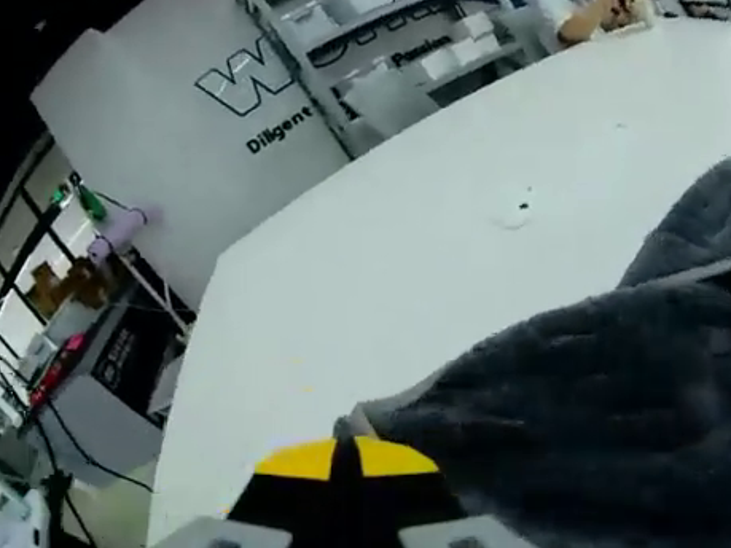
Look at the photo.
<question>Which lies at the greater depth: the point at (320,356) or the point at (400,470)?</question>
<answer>the point at (320,356)</answer>
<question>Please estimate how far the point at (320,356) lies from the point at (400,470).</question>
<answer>24.8 centimeters</answer>
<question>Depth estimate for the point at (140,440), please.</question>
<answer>137.8 centimeters</answer>
